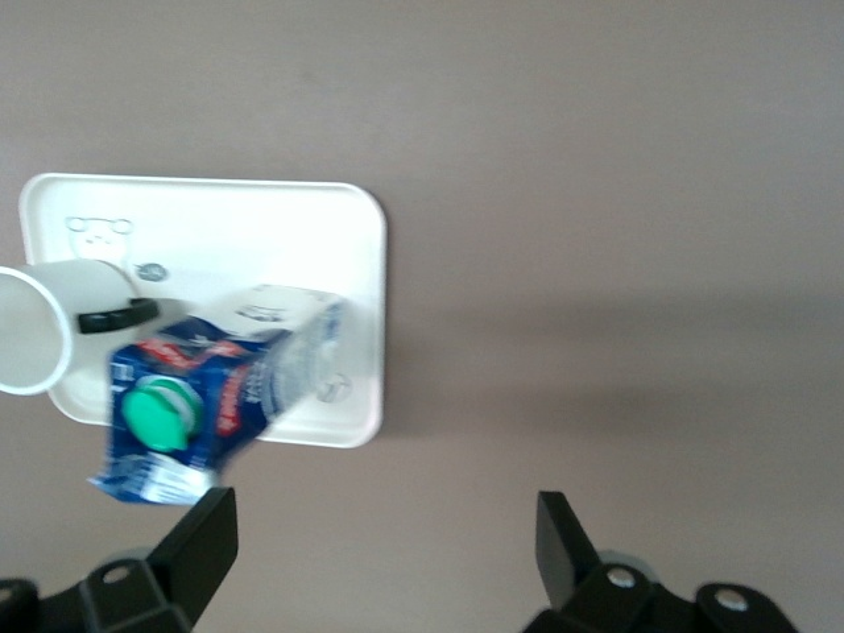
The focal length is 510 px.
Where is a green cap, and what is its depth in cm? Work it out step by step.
Pixel: (162, 409)
Endpoints: (127, 395), (195, 429)
Span in the image = sqrt((195 - 127)^2 + (429 - 395)^2) = 76 px
Physical span ≈ 3.5 cm
Depth = focal length * physical span / span in the image = 510 * 3.5 / 76 = 23.5 cm
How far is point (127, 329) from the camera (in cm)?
38.8
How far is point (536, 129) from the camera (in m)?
0.374
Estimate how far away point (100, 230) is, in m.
0.431
